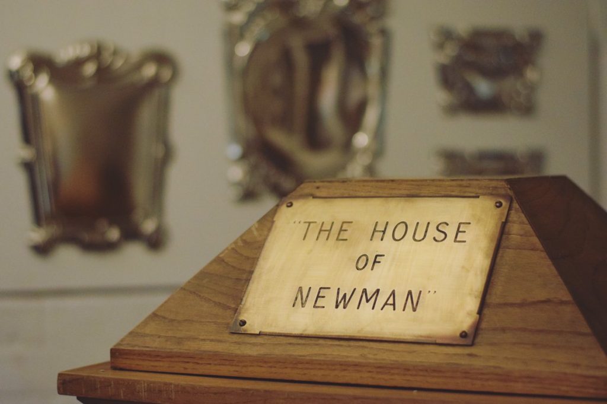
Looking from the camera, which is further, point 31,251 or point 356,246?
point 31,251

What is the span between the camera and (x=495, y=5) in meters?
4.25

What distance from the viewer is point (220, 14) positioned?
13.5 feet

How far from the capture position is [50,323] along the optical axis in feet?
13.1

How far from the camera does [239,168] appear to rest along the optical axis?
4129 millimetres

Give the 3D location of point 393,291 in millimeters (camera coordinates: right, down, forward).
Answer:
(142, 141, 1305)

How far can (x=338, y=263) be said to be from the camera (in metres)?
1.39

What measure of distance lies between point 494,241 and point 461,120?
3.01m

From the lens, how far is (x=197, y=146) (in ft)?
13.5

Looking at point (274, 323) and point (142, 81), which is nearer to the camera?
point (274, 323)

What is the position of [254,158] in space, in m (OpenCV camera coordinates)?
(-0.25, -0.22, 4.16)

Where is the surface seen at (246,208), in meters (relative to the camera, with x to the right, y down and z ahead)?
(-0.28, 0.03, 4.15)

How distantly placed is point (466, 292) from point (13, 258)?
3.23 m

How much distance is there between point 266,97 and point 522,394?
315cm

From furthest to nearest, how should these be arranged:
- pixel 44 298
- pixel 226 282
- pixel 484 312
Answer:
pixel 44 298 → pixel 226 282 → pixel 484 312

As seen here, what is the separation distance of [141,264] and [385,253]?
116 inches

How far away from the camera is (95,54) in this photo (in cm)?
403

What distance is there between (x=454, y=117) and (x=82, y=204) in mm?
1924

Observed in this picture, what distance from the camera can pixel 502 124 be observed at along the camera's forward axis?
4.27 meters

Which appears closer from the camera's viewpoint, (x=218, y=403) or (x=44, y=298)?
(x=218, y=403)

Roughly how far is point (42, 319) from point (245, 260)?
280 centimetres

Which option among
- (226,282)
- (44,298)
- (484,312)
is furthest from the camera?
(44,298)

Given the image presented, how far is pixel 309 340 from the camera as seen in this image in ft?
4.30
